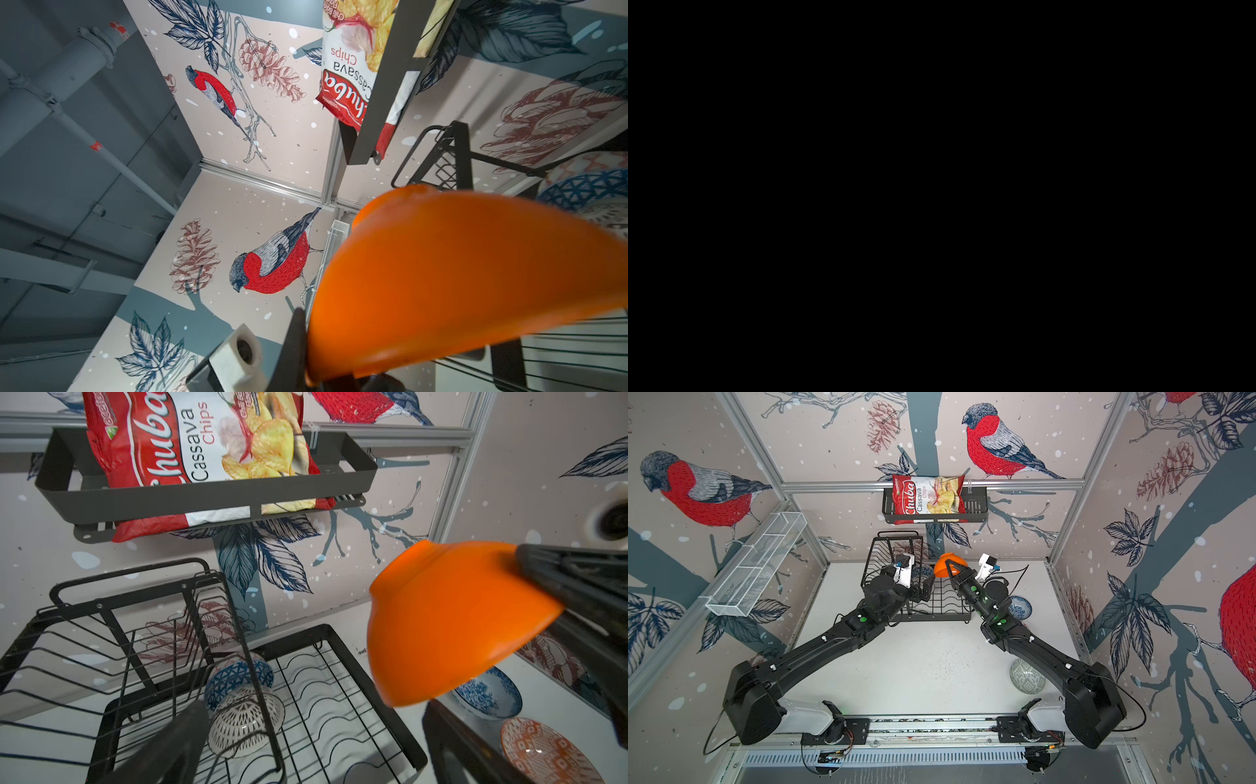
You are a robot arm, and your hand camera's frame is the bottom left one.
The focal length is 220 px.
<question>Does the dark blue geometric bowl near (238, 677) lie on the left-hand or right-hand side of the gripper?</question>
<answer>left</answer>
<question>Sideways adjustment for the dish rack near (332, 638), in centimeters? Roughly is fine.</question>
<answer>right 5 centimeters</answer>
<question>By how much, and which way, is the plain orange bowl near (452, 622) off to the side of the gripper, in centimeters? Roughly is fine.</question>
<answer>right 6 centimeters</answer>
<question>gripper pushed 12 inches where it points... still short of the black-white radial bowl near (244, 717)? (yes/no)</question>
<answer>no</answer>
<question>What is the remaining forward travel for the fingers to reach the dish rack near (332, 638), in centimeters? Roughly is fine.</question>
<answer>33 centimeters</answer>
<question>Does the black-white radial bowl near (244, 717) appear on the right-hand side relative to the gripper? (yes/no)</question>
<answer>no</answer>
